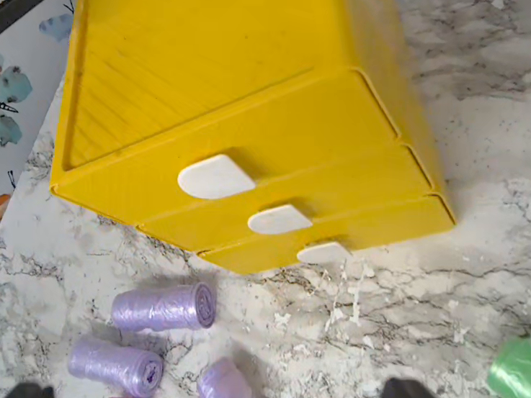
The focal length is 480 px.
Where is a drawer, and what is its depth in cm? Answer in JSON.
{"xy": [383, 225], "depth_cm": 33.9}
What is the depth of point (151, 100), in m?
0.264
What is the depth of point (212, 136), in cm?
23.8
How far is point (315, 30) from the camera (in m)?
0.212
